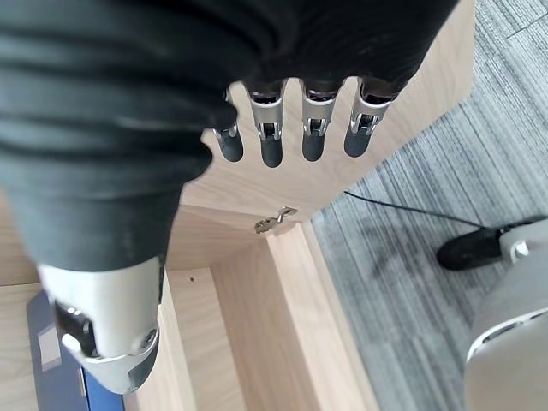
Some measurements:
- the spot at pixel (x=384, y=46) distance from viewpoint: 7.1 centimeters
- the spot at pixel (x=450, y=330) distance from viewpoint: 53.4 centimeters
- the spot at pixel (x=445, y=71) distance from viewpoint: 40.3 centimeters
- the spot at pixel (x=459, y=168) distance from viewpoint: 54.1 centimeters
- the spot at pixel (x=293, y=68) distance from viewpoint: 7.7 centimeters
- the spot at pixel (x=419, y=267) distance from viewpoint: 57.1 centimeters
